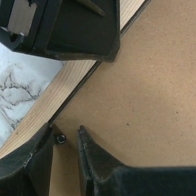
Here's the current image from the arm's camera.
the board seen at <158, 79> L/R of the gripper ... Right
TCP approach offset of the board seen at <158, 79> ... 2.1 centimeters
